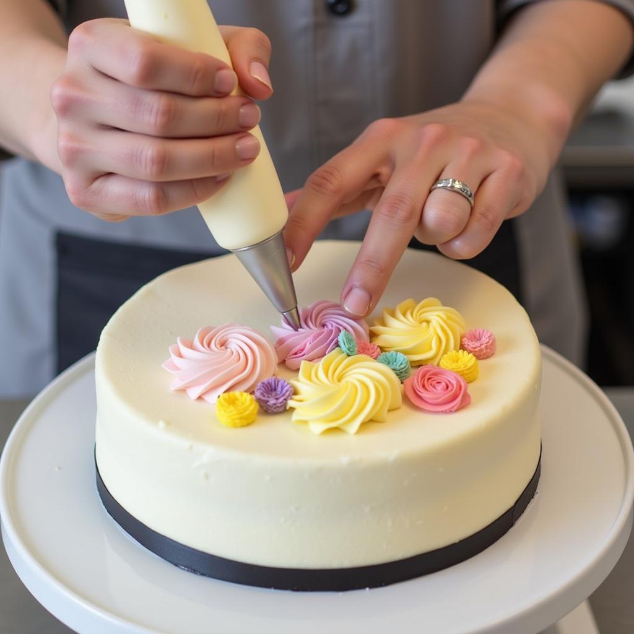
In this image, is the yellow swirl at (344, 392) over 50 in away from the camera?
no
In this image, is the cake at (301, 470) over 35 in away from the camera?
no
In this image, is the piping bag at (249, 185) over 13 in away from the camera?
yes
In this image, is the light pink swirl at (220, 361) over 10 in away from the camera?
yes
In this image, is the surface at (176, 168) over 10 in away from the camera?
yes
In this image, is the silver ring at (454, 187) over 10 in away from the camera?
yes
